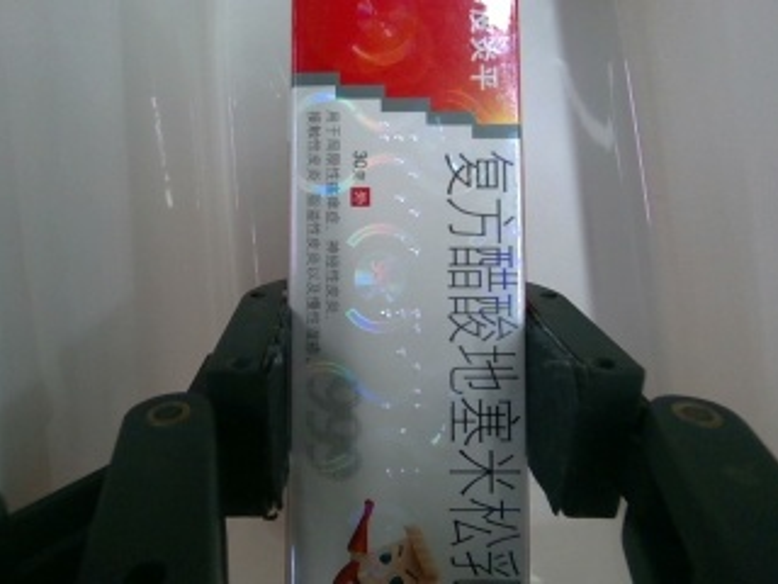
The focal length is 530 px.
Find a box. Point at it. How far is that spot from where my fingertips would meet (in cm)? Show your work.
Where the fingertips would meet: at (395, 322), depth ≈ 11.2 cm
Box: at (407, 497), depth ≈ 8.5 cm
Forward = object depth − fingertip depth = 8.5 − 11.2 = -2.7 cm
Right of the fingertips ≈ 0.0 cm
Down from the fingertips ≈ 2.7 cm
Total distance = √(forward² + right² + down²) = √((-2.7)² + 0.0² + 2.7²) = 3.8 cm
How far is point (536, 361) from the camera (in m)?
0.085
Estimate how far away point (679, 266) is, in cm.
19.5
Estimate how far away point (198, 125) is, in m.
0.196
